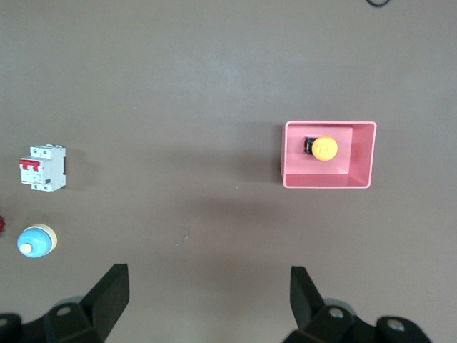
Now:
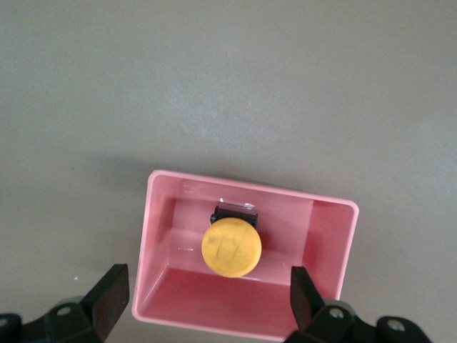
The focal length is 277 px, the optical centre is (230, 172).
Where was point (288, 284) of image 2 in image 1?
[346, 173]
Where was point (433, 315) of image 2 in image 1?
[422, 179]
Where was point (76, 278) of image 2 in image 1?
[236, 187]
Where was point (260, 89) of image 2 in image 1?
[319, 75]
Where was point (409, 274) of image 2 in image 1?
[407, 159]
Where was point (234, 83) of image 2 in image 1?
[305, 75]
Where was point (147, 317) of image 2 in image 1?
[290, 186]
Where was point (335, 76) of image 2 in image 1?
[357, 62]
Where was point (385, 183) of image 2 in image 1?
[389, 113]
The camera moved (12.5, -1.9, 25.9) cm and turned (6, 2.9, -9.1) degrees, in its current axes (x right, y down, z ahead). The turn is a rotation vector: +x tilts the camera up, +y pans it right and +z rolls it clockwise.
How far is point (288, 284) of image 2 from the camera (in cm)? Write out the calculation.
In image 1: (346, 173)
Lens distortion: small
Corrected for the turn = (346, 173) rotated by (-6, -2.9, 9.1) degrees = (327, 219)
Shift in y = 219 - 284 = -65 px
Pixels from centre = 219 - 172 = 47 px
Depth = (focal length * move down - pixels from centre * move ahead) / shift = (277 * (-1.9) - 47 * 25.9) / (-65) = (-526.3 - 1217.3) / (-65) = -1743.6 / (-65) = 26.8 cm
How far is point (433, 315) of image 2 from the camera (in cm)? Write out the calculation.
In image 1: (422, 179)
Lens distortion: small
Corrected for the turn = (422, 179) rotated by (-6, -2.9, 9.1) degrees = (399, 236)
Shift in y = 236 - 315 = -79 px
Pixels from centre = 236 - 172 = 64 px
Depth = (focal length * move down - pixels from centre * move ahead) / shift = (277 * (-1.9) - 64 * 25.9) / (-79) = (-526.3 - 1657.6) / (-79) = -2183.9 / (-79) = 27.6 cm
